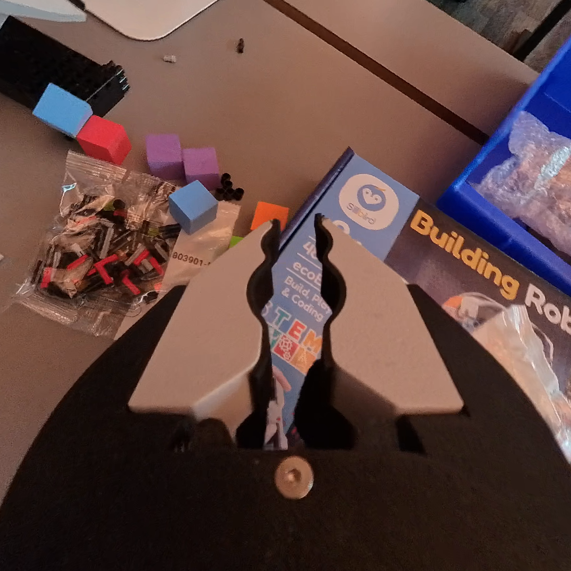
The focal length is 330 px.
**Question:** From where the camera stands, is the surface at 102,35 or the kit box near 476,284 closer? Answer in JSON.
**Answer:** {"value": "kit box near 476,284"}

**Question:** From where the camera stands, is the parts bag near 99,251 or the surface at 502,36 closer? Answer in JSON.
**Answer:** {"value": "parts bag near 99,251"}

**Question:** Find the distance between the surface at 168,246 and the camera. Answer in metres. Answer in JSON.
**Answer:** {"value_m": 0.249}

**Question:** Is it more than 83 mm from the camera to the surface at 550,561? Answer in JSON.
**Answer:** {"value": false}

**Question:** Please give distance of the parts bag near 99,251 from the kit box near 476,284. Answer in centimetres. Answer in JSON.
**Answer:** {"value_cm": 26.9}

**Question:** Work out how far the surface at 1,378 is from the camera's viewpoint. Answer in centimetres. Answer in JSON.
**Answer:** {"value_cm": 21.7}

